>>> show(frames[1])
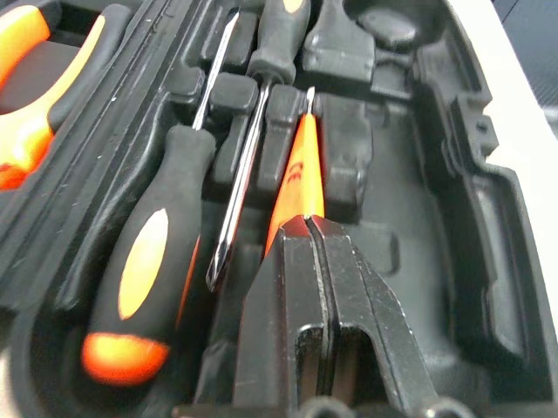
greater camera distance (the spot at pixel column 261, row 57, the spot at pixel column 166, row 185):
the spot at pixel column 261, row 57
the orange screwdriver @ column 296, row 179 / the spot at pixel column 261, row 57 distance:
6.5 cm
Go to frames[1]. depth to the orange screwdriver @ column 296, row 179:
12.1 cm
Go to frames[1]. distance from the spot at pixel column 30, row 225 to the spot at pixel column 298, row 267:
7.7 cm
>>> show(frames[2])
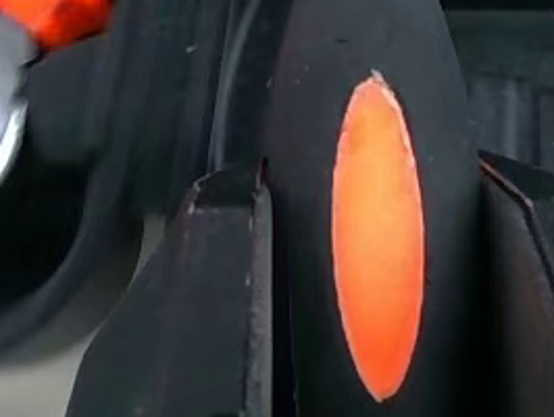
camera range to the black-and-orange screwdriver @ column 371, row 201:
7.9 cm
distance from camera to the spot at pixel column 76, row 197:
14.5 cm
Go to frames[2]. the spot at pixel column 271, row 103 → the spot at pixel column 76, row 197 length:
6.6 cm
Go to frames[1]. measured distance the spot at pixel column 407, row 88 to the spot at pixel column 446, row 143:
4.4 cm
